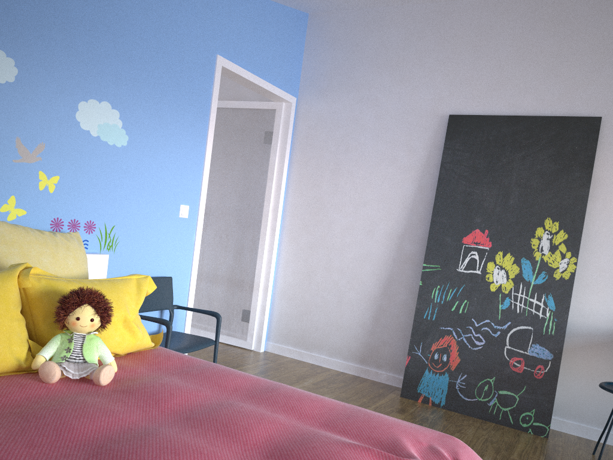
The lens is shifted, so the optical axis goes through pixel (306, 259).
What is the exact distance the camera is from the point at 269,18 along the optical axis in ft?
12.8

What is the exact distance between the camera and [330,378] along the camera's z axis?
395 centimetres

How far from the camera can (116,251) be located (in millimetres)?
2976

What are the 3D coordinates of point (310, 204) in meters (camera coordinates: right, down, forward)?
(0.04, -0.45, 4.33)

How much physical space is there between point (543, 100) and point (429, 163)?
836mm

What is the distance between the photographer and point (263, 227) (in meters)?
4.40

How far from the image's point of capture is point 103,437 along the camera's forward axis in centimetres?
142

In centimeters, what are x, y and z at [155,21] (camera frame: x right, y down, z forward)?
(-85, -134, 298)

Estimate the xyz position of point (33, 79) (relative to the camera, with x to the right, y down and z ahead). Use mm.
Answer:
(-1245, -818, 2420)

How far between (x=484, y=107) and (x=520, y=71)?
31 centimetres

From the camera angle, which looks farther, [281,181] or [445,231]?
[281,181]

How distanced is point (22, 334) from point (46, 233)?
622mm

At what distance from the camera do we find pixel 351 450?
1.52m

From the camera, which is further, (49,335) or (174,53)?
(174,53)

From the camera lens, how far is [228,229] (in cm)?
456

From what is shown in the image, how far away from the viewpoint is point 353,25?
416 cm

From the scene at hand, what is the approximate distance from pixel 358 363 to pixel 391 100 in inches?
79.8

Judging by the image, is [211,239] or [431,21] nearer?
[431,21]

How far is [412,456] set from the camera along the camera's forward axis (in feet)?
5.11

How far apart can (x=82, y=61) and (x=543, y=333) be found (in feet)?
10.0

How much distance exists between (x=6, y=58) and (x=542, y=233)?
10.2ft

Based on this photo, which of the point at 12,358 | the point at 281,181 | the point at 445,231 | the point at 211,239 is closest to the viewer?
the point at 12,358

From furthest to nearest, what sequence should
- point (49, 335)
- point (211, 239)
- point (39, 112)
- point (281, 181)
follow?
point (211, 239) > point (281, 181) > point (39, 112) > point (49, 335)
